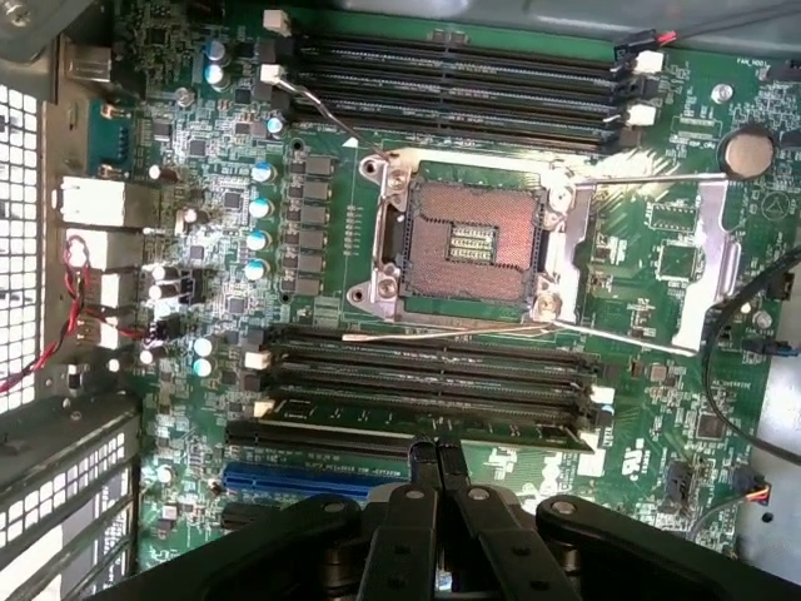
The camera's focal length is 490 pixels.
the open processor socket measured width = 8 cm
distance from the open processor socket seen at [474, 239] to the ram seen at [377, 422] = 9 cm
